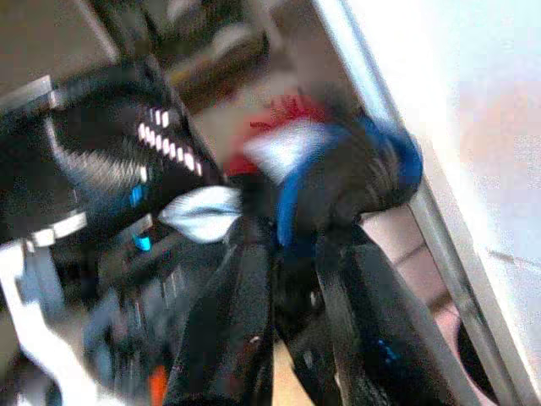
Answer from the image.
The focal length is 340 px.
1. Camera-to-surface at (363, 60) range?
~27.1 cm.
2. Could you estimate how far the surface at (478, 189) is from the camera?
~25.5 cm.
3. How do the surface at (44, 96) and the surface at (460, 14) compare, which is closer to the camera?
The surface at (460, 14).
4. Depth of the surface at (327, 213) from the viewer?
~9.0 cm.
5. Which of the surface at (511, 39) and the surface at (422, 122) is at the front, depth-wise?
The surface at (511, 39).
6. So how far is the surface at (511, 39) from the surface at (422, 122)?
~9.0 cm.
